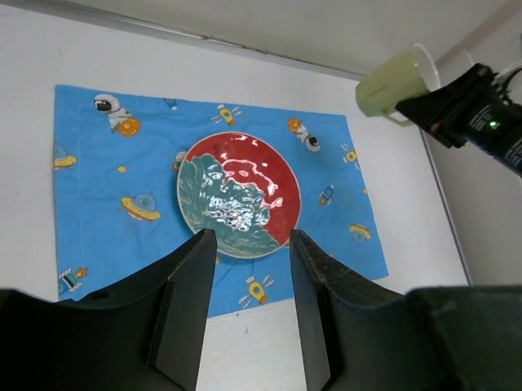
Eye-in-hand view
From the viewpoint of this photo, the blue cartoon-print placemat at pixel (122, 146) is 18.9 in away.
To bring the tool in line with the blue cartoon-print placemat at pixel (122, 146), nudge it left.
